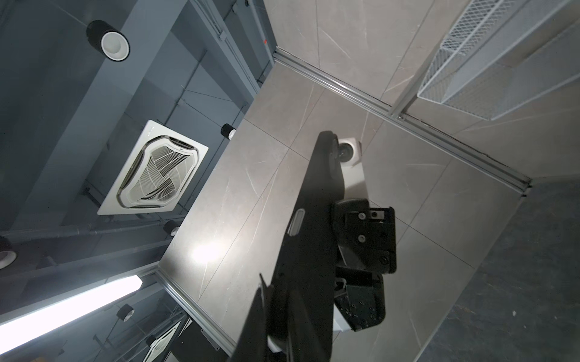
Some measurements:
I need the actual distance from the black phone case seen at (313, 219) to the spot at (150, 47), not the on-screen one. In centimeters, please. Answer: 222.1cm.
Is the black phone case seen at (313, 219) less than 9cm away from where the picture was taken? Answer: No.
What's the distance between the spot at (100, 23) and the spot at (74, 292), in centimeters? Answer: 141.0cm.
